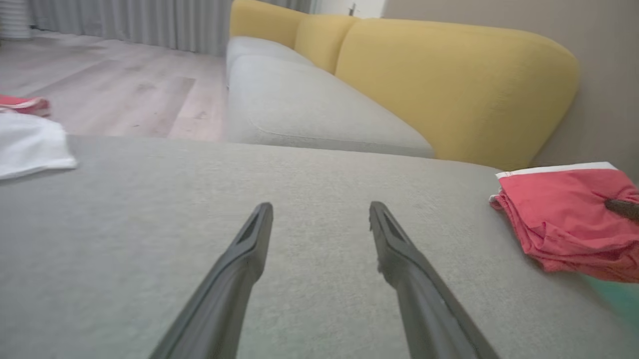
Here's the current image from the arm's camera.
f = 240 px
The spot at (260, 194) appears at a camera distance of 9.8 in.
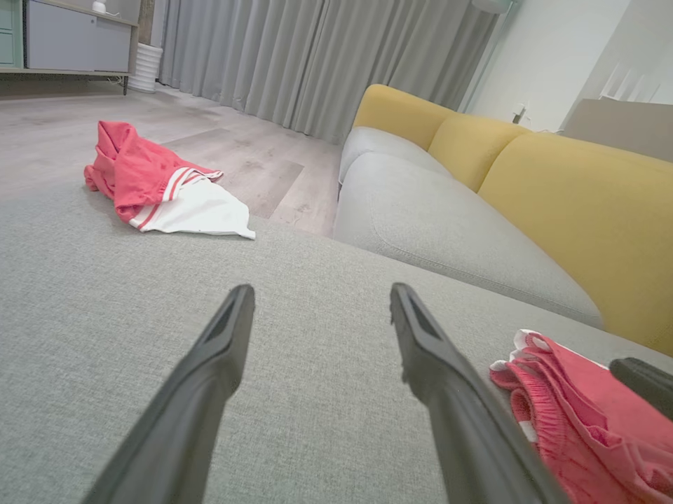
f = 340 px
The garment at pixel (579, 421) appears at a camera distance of 8.7 in.
